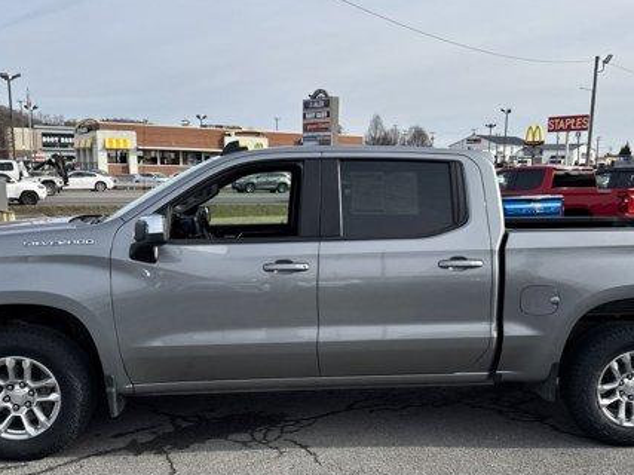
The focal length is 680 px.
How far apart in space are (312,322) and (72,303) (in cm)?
141

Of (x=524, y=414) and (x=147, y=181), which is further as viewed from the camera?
(x=147, y=181)

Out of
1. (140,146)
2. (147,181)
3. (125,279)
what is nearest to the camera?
(125,279)

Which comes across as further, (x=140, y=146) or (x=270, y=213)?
(x=140, y=146)

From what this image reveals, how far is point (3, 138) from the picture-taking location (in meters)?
53.9

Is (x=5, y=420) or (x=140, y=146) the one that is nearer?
(x=5, y=420)

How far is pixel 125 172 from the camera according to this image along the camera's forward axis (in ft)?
245

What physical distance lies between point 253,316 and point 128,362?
0.79 m

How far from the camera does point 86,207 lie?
25.5 meters

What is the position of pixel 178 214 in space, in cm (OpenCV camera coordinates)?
(-93, -15, 460)

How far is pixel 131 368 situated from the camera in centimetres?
406

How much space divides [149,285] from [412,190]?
170 centimetres

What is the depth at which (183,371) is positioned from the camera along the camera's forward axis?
4.09 meters

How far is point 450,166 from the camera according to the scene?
14.2 feet

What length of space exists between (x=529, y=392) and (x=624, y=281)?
1.61 m

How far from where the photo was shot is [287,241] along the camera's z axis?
13.5ft

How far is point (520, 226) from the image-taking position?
4.84 meters

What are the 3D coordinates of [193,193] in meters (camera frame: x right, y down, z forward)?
(-0.76, -0.27, 4.23)

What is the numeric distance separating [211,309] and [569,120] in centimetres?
6748

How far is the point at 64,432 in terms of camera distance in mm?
4053

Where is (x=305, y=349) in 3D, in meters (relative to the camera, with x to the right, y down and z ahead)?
(-0.07, 0.68, 4.09)

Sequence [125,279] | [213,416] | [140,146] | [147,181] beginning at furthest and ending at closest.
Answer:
[140,146]
[147,181]
[213,416]
[125,279]

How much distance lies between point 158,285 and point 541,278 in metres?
2.32
